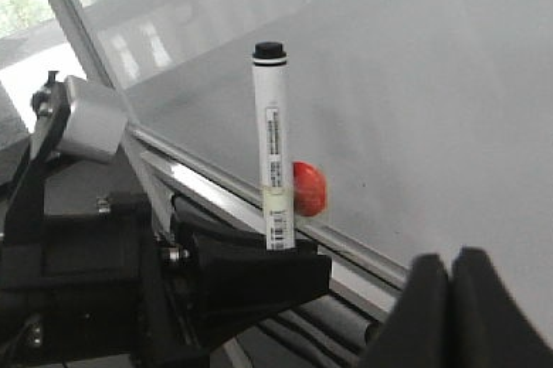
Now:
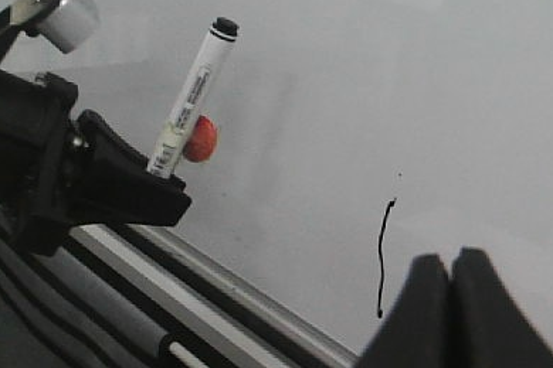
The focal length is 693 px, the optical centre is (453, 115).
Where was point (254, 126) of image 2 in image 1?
[366, 108]
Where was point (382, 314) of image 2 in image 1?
out of view
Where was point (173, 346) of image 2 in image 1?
hidden
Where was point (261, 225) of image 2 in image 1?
[416, 220]
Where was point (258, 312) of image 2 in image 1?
hidden
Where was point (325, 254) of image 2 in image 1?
[499, 248]
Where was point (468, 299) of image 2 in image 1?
on the gripper
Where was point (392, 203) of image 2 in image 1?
out of view
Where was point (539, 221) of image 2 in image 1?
out of view
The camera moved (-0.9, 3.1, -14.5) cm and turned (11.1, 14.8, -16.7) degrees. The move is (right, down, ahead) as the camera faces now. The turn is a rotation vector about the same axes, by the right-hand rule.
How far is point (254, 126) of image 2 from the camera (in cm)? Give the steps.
Same point in image 1: (366, 108)
Lens distortion: small
Without the rotation = (366, 108) rotated by (-11.1, -14.8, 16.7) degrees = (159, 192)
Disparity in x = 159 - 254 = -95 px
Pixels from centre = 159 - 453 = -294 px
Depth = (focal length * move right - pixels from centre * move ahead) / disparity = (693 * (-0.9) - (-294) * (-14.5)) / (-95) = (-623.7 - 4263) / (-95) = -4886.7 / (-95) = 51.4 cm
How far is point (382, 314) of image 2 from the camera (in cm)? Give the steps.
Same point in image 1: out of view, so can't triangulate
Depth by eye ≈ 45.3 cm
